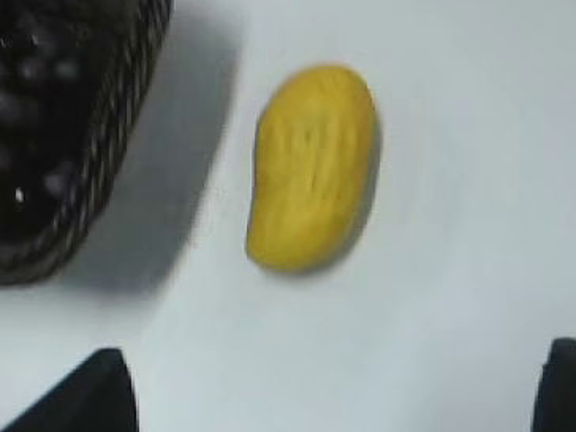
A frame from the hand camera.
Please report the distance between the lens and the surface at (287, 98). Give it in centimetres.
39.0cm
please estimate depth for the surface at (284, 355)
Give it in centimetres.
42.3cm
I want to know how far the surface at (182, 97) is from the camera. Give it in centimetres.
44.5cm
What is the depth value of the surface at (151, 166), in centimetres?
44.1cm
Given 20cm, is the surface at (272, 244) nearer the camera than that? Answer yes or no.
No
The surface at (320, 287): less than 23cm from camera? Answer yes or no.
No
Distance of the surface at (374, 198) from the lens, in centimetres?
43.1cm
